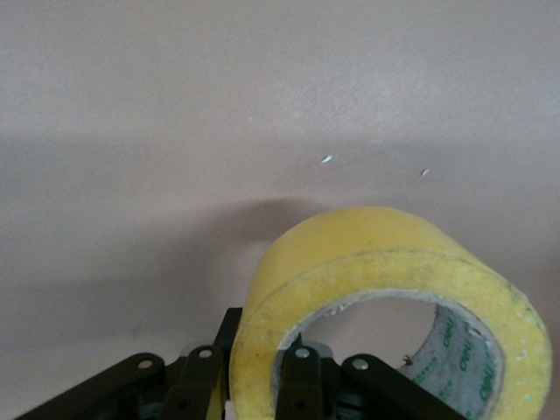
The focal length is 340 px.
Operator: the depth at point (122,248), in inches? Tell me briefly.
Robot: Measured from the camera, point (122,248) is 7.3 in away.
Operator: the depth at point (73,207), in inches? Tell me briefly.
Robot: Measured from the camera, point (73,207) is 6.9 in away.
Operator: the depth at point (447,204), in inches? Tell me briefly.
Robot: Measured from the camera, point (447,204) is 8.9 in away.
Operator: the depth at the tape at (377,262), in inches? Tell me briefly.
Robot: Measured from the camera, the tape at (377,262) is 4.1 in away.
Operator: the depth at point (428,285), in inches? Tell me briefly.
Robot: Measured from the camera, point (428,285) is 4.1 in away.
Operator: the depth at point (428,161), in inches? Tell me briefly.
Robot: Measured from the camera, point (428,161) is 8.5 in away.
